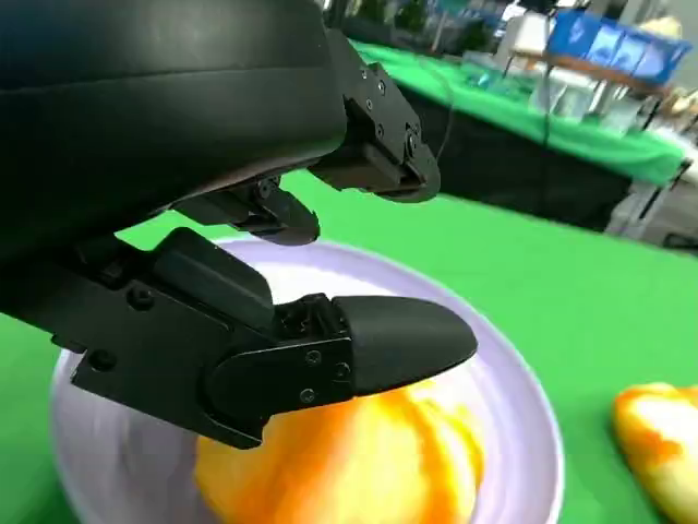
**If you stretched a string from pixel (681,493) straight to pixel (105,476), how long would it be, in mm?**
Around 215 millimeters.

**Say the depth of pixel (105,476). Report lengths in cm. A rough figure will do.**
13 centimeters, roughly.

